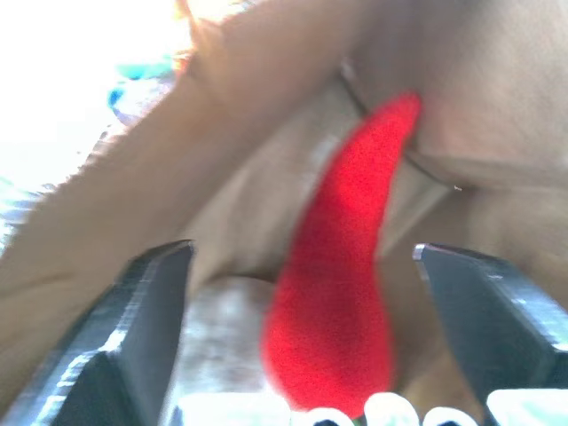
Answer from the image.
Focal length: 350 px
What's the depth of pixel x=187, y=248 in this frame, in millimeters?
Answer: Its depth is about 98 millimeters.
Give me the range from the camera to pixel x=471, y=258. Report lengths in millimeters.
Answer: Roughly 83 millimeters from the viewpoint.
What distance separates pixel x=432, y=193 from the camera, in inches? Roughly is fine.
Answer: Pixel x=432, y=193 sits about 8 inches away.
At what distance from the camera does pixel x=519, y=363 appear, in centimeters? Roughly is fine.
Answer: 7 centimeters.
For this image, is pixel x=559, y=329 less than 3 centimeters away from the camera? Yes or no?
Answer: No.
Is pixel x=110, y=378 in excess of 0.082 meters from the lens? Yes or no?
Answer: No.
